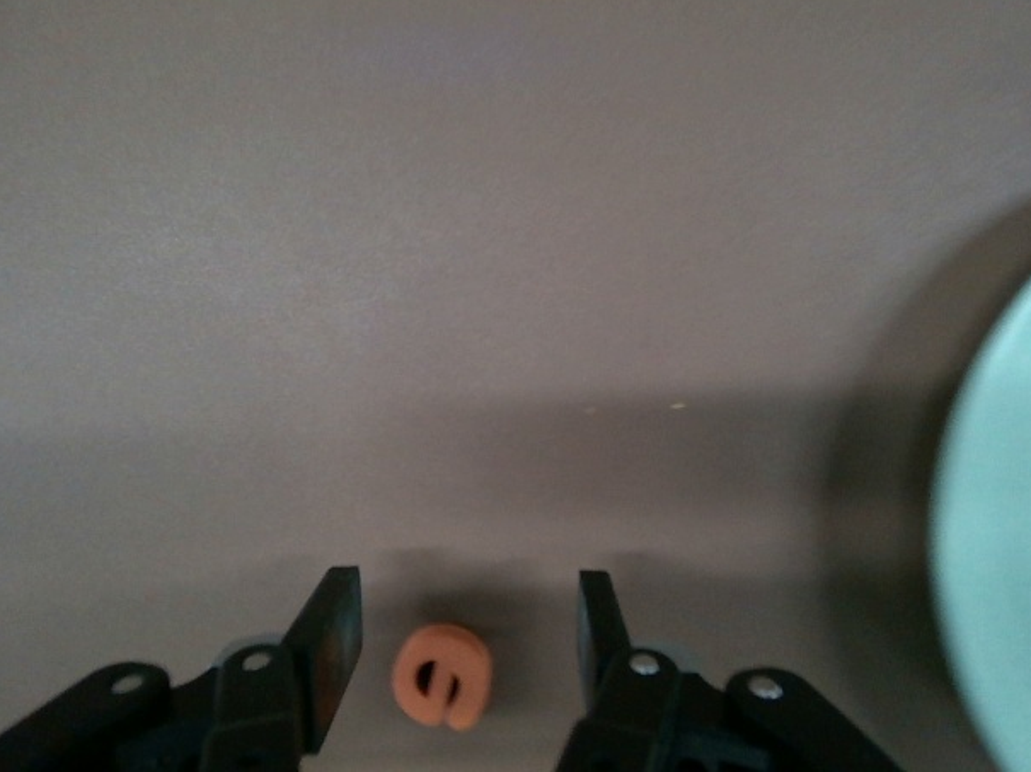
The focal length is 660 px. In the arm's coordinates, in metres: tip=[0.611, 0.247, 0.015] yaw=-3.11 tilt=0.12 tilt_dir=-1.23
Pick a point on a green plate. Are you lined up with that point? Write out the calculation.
Green plate: at (1006, 534)
Where the gripper would land: (478, 581)
Offset right in the image ≈ 0.138 m
Offset up in the image ≈ 0.014 m
Image right, in the arm's axes = (cos(yaw), sin(yaw)) = (cos(-3.11), sin(-3.11)) = (-1.000, -0.032)
Image up, in the arm's axes = (-sin(yaw), cos(yaw)) = (0.032, -1.000)
Move = offset right × image right + offset up × image up = 0.138 × (-1.000, -0.032) + 0.014 × (0.032, -1.000) = (-0.138, -0.018) m
Goal = tip + move = (0.611, 0.247) + (-0.138, -0.018) = (0.473, 0.229) m
Length of the move = √((-0.138)² + (-0.018)²) = 0.139 m
Lined up (within 0.02 m)? 0.139 ≥ 0.02, so no
